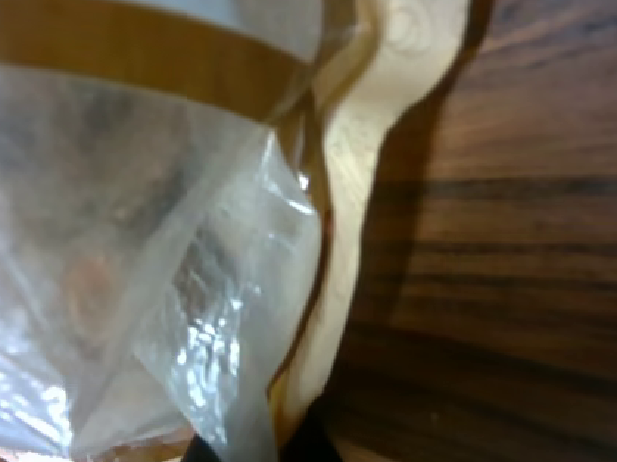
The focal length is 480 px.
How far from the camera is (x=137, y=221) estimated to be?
84 mm

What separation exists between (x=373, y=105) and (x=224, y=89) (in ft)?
0.08

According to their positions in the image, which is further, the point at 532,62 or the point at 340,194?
the point at 340,194

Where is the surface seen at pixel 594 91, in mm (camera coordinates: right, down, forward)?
(22, -11, 39)

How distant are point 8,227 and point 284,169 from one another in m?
0.06

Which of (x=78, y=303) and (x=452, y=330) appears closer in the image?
(x=452, y=330)

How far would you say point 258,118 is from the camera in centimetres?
6.6

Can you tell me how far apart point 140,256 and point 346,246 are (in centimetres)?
4.3

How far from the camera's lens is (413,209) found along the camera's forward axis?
5.6 cm

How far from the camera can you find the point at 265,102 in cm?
6.4

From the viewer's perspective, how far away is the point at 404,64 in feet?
0.16

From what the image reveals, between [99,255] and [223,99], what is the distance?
44mm

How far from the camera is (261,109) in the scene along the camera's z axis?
0.07 metres

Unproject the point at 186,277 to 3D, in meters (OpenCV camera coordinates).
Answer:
(-0.022, 0.008, 0.085)

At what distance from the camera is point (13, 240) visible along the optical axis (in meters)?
0.09

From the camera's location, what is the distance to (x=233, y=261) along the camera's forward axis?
7.9 centimetres

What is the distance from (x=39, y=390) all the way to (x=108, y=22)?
8.8cm

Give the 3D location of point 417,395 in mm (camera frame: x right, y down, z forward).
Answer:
(16, 24, 71)

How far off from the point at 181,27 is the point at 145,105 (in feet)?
0.05

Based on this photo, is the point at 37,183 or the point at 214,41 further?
the point at 37,183

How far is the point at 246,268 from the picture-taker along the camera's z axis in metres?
0.08

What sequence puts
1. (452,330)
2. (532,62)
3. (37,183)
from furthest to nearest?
(37,183) → (452,330) → (532,62)

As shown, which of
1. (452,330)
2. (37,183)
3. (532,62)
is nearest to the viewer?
(532,62)
